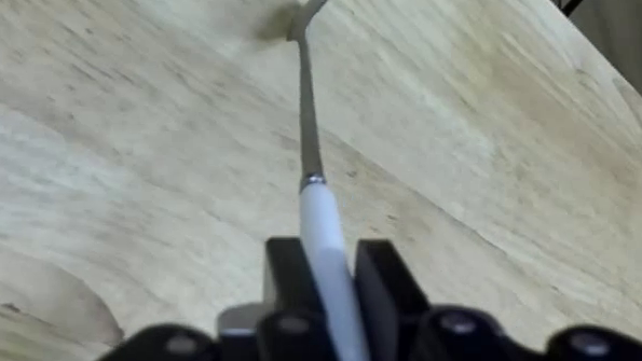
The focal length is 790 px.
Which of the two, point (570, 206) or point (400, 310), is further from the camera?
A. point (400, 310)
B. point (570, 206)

B

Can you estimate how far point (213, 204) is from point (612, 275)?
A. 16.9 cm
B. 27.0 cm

B

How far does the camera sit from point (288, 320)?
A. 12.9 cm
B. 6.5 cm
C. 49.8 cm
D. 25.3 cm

A

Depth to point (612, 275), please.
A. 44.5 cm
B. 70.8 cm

A

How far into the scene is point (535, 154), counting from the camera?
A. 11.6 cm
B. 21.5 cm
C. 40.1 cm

C

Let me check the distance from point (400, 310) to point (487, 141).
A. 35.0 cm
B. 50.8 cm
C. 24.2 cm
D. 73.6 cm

C

